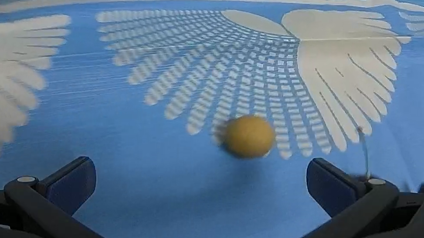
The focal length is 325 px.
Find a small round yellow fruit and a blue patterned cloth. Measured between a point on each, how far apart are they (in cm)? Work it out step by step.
Small round yellow fruit: pixel (249, 136), depth ~ 18.6 cm
Blue patterned cloth: pixel (168, 205), depth ~ 17.4 cm
Offset in the image plane ~ 6.0 cm
Depth offset = 18.6 - 17.4 = 1.2 cm
Straight-line distance = sqrt(offset in the image plane**2 + depth offset**2) = sqrt(6.0**2 + 1.2**2) = 6.1 cm
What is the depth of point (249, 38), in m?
0.25
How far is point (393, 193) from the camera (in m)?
0.08
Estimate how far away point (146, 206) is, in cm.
17.2
